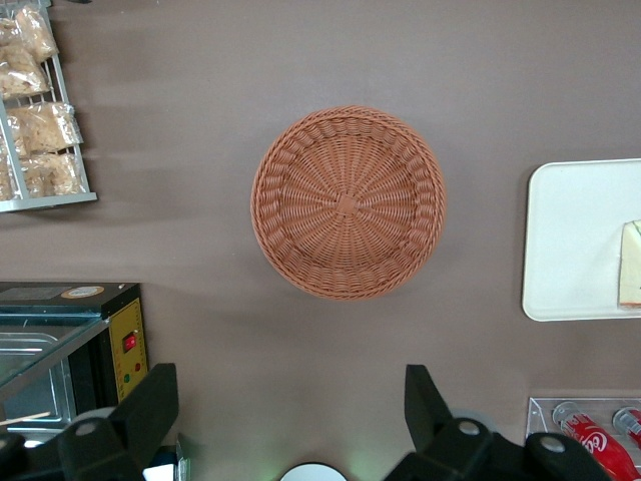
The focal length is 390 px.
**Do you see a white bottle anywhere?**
nope

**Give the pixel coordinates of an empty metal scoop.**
The camera can't see the empty metal scoop from here.

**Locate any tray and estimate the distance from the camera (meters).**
<571, 241>, 0.63 m

